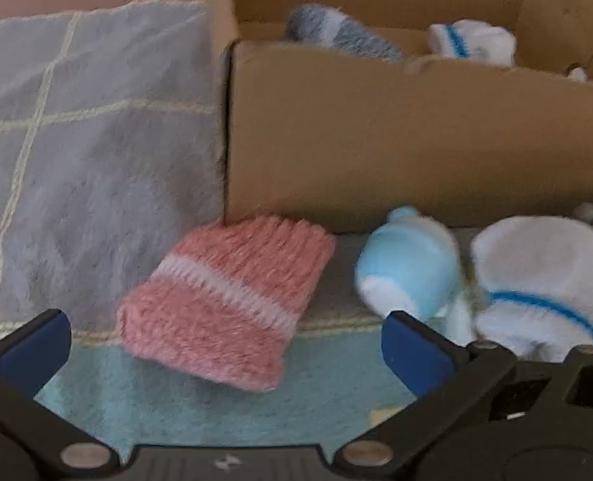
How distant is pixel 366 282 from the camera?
198mm

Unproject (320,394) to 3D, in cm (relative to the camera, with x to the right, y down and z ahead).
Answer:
(1.1, 6.4, 19.2)

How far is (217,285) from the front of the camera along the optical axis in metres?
0.179

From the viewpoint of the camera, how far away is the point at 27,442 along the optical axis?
59 mm

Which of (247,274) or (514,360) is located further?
(247,274)

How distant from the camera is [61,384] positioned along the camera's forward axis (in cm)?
17.5

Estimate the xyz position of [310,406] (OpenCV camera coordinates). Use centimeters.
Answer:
(0.7, 6.8, 18.9)

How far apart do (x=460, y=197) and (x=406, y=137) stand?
2.30 inches

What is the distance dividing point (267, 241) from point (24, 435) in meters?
0.143

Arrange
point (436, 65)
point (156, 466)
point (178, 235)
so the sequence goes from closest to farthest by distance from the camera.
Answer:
point (156, 466)
point (436, 65)
point (178, 235)

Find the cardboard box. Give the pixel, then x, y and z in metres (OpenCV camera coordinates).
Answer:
(426, 142), at (0.052, -0.038, 0.184)

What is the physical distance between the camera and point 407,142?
182 millimetres

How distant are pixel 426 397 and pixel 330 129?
11.7 cm

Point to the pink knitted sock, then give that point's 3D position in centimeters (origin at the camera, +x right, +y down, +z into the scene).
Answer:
(226,303), at (-2.6, 2.4, 17.6)

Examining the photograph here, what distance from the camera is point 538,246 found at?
0.594ft

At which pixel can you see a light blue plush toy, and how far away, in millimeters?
(410,264), 189 millimeters

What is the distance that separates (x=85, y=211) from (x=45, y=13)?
0.250m

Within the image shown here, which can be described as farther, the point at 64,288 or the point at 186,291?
the point at 64,288

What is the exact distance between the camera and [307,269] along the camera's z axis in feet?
0.638

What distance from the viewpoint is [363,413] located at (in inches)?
7.48

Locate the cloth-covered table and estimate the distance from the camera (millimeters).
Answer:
[8,130], 256 millimeters
